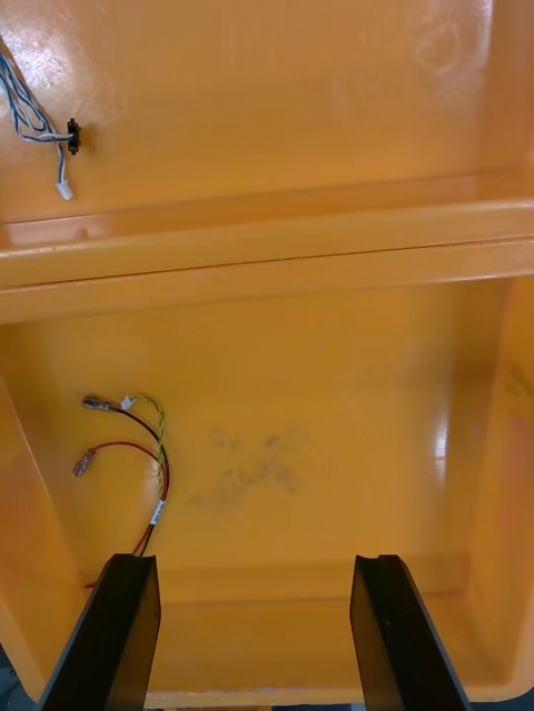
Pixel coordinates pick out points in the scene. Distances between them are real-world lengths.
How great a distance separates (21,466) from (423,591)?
0.311 m

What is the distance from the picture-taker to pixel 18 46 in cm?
19.5

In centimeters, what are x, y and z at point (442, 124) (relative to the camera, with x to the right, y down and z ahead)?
(8.7, -10.9, 20.6)

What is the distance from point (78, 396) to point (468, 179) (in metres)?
0.247

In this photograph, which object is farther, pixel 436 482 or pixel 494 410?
pixel 436 482

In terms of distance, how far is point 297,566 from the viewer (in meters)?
0.331

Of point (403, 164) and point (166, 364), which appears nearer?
point (403, 164)

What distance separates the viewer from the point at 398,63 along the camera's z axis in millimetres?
196

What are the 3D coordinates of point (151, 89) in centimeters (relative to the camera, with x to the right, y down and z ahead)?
(-4.9, -12.3, 20.2)

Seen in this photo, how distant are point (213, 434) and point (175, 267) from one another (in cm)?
13.8

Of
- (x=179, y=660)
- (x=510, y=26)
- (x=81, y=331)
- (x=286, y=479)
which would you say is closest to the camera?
(x=510, y=26)

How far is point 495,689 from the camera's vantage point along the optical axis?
28.3cm

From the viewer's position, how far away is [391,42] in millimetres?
192

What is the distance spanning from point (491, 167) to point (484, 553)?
0.817 ft

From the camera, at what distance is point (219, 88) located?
0.659 ft

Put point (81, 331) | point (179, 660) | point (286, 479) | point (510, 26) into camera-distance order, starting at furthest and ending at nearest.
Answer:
point (179, 660) → point (286, 479) → point (81, 331) → point (510, 26)

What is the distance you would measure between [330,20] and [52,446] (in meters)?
0.284

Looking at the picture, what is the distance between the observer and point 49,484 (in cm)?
30.3

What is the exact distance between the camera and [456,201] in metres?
0.167

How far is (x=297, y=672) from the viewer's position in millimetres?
303

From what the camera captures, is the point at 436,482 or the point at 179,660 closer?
the point at 436,482

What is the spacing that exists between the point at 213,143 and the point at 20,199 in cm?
10.3

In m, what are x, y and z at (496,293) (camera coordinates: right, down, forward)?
(0.132, -0.034, 0.240)
